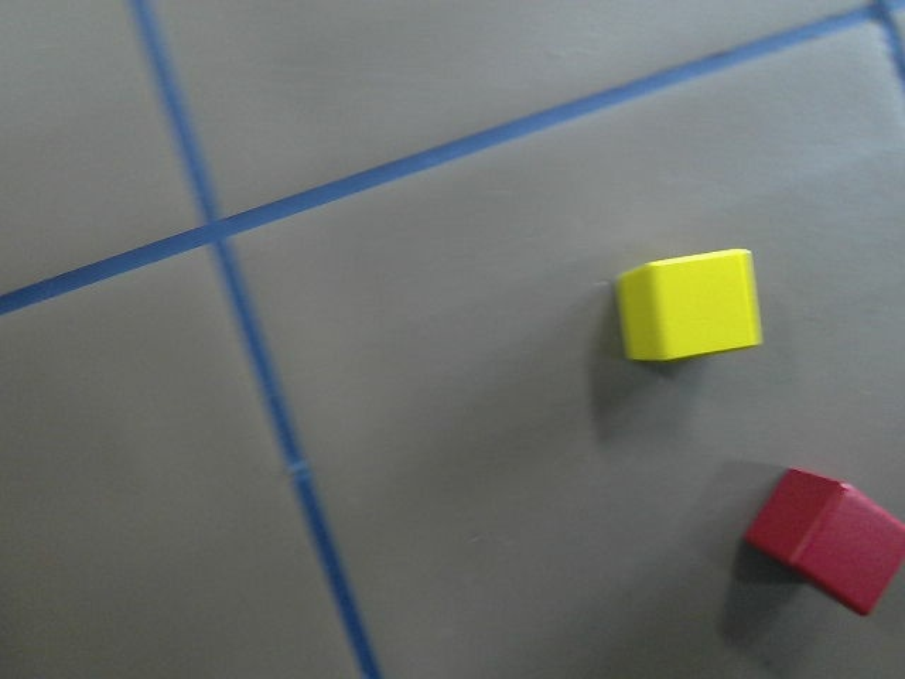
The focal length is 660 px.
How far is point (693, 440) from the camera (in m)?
0.367
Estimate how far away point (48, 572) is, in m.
0.336
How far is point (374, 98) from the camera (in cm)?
35.6
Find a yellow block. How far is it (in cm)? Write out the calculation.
Position in the image: (686, 307)
Endpoints: (621, 316), (755, 295)
Size in pixels = sqrt((755 - 621)^2 + (316 - 295)^2) = 136 px
Real size: about 6.7 cm
Depth = focal length * real size / size in pixels = 660 * 6.7 / 136 = 32.5 cm
